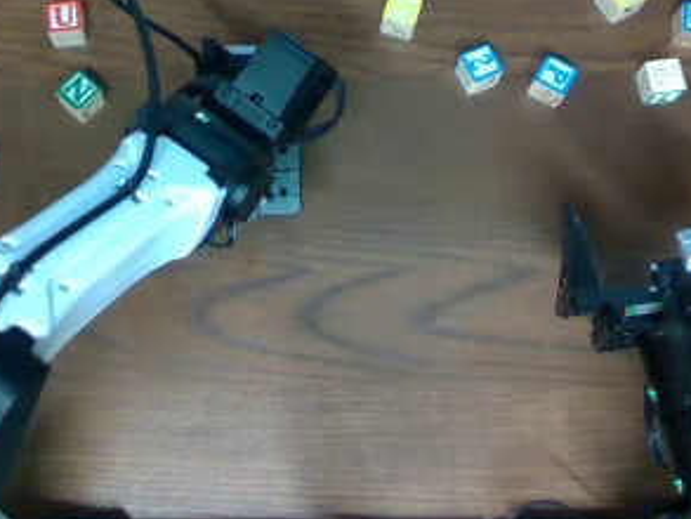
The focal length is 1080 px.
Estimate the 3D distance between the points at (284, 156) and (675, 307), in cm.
28.7
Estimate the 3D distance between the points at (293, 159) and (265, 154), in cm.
17.0
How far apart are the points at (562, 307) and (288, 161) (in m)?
0.219
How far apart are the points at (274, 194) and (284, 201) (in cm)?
0.9
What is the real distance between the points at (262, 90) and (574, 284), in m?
0.241
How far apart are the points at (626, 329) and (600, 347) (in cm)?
4.4
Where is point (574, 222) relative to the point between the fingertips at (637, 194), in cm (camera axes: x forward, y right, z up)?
-1.9, -5.1, -1.8
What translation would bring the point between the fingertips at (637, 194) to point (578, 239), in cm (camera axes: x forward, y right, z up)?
-3.0, -5.0, -2.9
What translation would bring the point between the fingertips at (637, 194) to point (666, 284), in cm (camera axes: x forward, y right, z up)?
-6.3, -0.3, -5.5
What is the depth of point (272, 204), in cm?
79.5
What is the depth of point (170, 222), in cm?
56.0
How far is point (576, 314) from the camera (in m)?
0.731
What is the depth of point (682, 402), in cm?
67.8
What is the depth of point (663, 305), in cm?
69.3
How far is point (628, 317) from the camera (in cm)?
69.3
